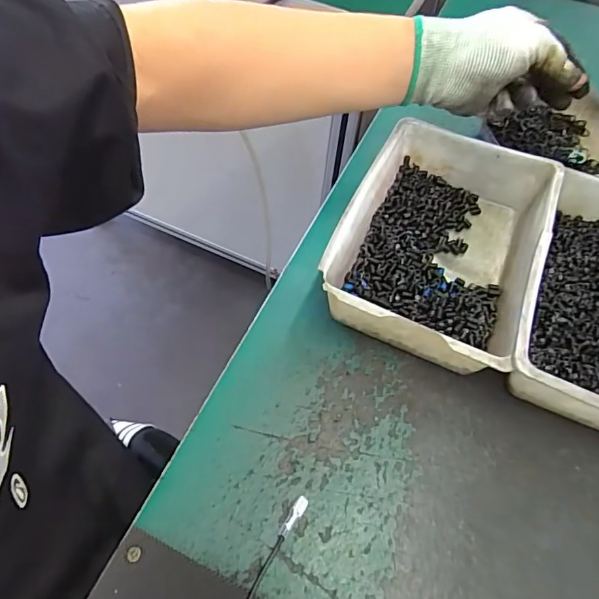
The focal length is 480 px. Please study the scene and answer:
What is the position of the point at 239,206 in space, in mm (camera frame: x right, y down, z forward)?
(-124, -193, 990)

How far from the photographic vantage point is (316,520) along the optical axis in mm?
286

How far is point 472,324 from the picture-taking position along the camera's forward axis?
1.145ft

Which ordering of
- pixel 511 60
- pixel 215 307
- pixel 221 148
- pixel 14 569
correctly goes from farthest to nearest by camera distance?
pixel 215 307 → pixel 221 148 → pixel 511 60 → pixel 14 569

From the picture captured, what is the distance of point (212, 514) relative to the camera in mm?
287

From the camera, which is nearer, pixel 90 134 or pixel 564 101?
pixel 90 134

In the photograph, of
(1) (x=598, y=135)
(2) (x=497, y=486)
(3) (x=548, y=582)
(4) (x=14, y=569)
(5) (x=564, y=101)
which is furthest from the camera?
(1) (x=598, y=135)

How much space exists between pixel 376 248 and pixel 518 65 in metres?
0.173

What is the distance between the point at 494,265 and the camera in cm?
39.4

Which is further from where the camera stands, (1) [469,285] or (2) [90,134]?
(1) [469,285]

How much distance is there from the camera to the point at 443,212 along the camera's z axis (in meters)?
0.414

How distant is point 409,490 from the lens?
0.298 meters

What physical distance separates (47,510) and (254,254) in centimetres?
84.8

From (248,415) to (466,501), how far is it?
147 millimetres

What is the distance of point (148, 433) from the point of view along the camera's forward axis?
45.9 cm

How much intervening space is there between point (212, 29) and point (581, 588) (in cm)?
40.5

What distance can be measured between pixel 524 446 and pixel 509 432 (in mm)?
12

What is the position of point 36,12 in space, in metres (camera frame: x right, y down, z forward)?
(-0.135, -0.148, 0.246)

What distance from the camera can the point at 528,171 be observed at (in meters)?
0.395

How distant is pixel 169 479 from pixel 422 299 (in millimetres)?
217

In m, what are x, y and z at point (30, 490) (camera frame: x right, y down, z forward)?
(-0.157, 0.111, 0.276)

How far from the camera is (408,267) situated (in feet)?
1.242

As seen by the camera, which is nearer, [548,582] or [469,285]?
[548,582]
